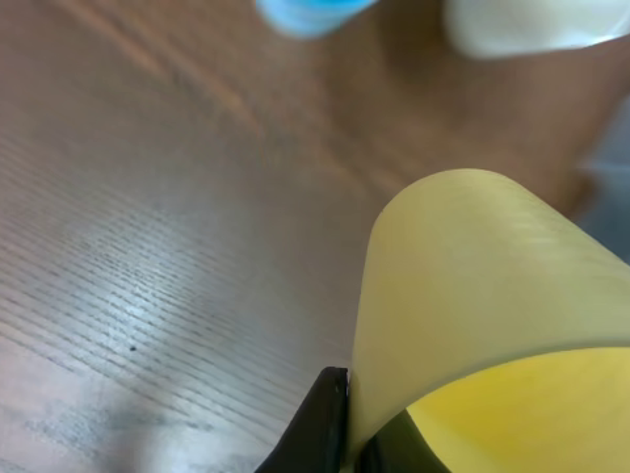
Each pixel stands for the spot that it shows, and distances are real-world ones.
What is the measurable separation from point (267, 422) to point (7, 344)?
0.163 metres

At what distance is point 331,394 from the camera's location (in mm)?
78

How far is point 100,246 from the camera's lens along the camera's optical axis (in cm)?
25.3

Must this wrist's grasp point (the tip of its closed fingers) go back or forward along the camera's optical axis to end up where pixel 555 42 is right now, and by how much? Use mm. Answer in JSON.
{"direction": "forward", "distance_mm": 91}

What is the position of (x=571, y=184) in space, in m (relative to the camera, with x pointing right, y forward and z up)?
(0.180, 0.285, 0.036)

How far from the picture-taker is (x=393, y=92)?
256 mm

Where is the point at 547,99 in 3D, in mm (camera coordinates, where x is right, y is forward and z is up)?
(154, 270, 91)

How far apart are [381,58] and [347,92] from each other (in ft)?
0.095

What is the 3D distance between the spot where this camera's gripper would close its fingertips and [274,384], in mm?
204

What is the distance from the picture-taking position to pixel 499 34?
0.217 metres

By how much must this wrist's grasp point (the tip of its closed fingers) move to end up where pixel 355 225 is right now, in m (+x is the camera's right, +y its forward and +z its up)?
(0.020, 0.175, 0.041)

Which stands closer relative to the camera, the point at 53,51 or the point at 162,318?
the point at 53,51

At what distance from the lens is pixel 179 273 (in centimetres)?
26.2

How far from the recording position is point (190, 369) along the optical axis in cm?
27.6

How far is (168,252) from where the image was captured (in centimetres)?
25.9

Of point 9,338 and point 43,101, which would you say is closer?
point 43,101

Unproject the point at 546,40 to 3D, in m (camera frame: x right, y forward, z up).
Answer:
(0.107, 0.188, 0.090)

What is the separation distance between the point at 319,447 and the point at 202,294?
21.7cm

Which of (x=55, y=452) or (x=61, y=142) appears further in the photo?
(x=55, y=452)

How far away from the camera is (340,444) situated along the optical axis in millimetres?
63

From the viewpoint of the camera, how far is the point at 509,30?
20.6 centimetres

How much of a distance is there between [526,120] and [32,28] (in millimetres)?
290

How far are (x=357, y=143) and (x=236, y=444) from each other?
0.215 m

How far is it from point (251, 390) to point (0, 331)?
0.150 meters

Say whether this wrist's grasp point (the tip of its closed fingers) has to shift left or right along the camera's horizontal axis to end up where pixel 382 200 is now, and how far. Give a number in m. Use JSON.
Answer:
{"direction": "right", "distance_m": 0.038}
